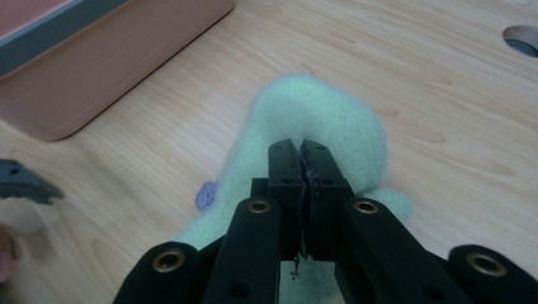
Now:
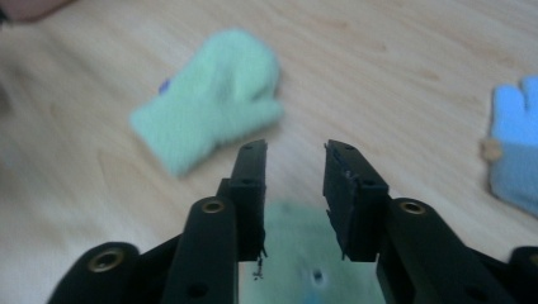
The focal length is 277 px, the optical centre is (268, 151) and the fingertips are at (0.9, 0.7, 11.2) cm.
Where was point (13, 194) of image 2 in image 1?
out of view
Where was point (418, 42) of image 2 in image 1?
[479, 127]
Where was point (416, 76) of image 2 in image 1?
[487, 172]
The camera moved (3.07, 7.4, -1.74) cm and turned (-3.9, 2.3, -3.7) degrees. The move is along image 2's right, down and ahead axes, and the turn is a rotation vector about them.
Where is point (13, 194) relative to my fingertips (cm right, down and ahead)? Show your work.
Same point in image 1: out of view, so can't triangulate
Depth ~ 17.5 cm
Right of the camera ~ -16.3 cm
Down from the camera ~ 2.7 cm
From the fingertips = (right, down, depth) - fingertips = (-16.3, 2.7, 17.5) - (0.9, 0.7, 11.2) = (-17.2, 2.0, 6.3) cm
Is that point where the fingertips would close? no
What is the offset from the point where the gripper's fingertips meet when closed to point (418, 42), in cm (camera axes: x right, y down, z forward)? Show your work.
Same point in image 1: (479, 127)
Lens distortion: small
With the camera's turn undone = (479, 127) rotated by (3.9, -2.3, 3.7) degrees = (465, 122)
Parallax in y = 122 - 42 = 80 px
Pixels from centre = 122 - 151 = -29 px
Depth = (focal length * move down - pixels from centre * move ahead) / parallax = (277 * 7.4 - (-29) * (-1.74)) / 80 = (2049.8 - 50.46) / 80 = 1999.34 / 80 = 25.0 cm
Right of the camera ~ 13.7 cm
Down from the camera ~ -10.0 cm
From the fingertips = (right, down, depth) - fingertips = (13.7, -10.0, 25.0) - (0.9, 0.7, 11.2) = (12.8, -10.7, 13.8) cm
Is that point where the fingertips would close? no
